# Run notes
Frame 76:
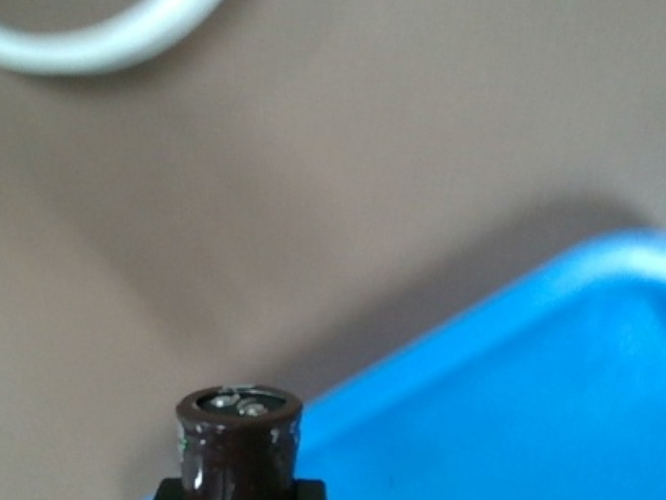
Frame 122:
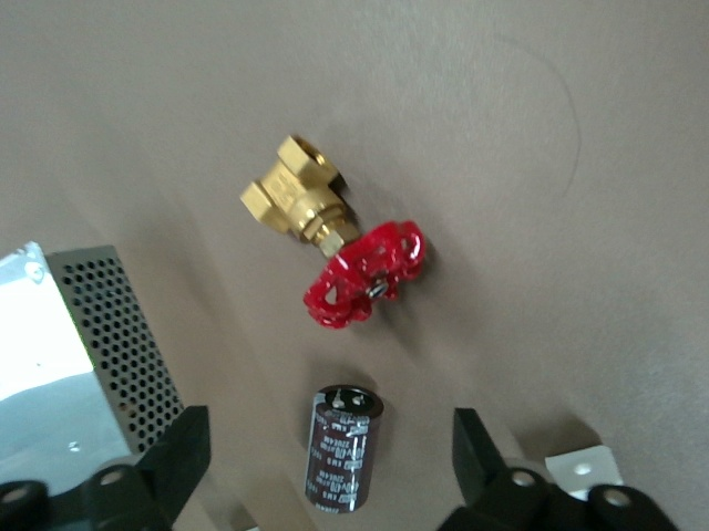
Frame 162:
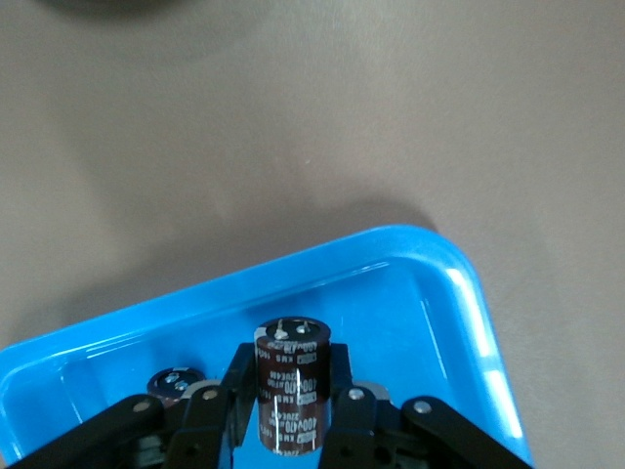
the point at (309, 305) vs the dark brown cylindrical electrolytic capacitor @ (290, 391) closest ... The dark brown cylindrical electrolytic capacitor @ (290, 391)
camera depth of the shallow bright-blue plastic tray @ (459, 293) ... 15.5 centimetres
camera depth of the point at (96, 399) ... 22.2 centimetres
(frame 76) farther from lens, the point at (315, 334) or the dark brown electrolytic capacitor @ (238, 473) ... The point at (315, 334)
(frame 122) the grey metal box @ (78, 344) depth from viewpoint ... 19.1 centimetres
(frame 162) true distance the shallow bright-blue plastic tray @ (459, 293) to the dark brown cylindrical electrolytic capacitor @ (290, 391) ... 7.8 centimetres
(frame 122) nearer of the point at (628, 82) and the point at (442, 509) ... The point at (628, 82)
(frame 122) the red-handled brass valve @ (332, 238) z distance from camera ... 16.4 centimetres
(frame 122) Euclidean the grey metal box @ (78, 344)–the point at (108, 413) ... 3.4 centimetres
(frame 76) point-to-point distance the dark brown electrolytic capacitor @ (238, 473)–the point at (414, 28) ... 16.4 centimetres
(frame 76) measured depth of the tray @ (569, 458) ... 25.2 centimetres
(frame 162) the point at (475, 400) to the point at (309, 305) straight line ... 9.0 centimetres
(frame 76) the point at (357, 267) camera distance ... 24.8 centimetres
